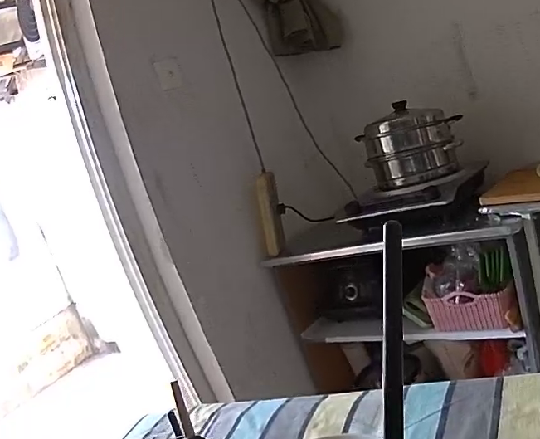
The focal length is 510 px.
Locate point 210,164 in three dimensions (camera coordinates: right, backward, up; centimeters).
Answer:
(-16.4, -138.7, 15.2)

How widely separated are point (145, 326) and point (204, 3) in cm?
94.0

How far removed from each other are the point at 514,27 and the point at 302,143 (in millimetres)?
749

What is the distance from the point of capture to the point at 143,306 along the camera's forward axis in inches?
52.72

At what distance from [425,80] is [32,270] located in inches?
98.61

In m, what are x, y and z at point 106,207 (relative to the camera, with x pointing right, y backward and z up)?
(-0.429, -1.300, 0.049)

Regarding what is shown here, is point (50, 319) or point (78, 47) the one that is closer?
point (78, 47)

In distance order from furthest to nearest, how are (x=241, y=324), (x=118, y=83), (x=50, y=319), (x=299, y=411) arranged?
(x=50, y=319)
(x=241, y=324)
(x=118, y=83)
(x=299, y=411)

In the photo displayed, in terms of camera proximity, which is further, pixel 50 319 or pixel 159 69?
pixel 50 319

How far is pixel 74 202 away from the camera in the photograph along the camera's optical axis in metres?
2.95

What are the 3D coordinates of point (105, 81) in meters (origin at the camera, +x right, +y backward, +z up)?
(-0.423, -1.225, 0.361)

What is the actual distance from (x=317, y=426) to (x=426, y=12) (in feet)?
4.42

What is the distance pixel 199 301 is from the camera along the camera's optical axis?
4.292 feet

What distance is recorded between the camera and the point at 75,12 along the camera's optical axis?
47.98 inches

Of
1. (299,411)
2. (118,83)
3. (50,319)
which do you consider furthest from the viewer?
(50,319)

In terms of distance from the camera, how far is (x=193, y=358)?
1.35 metres

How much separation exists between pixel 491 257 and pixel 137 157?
2.938 feet

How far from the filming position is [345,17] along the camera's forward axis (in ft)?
5.27

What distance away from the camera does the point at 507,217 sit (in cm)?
103.9

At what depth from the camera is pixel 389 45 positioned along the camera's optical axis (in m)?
1.55

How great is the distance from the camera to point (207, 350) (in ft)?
4.34

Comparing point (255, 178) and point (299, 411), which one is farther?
point (255, 178)

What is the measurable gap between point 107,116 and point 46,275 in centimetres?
222.7
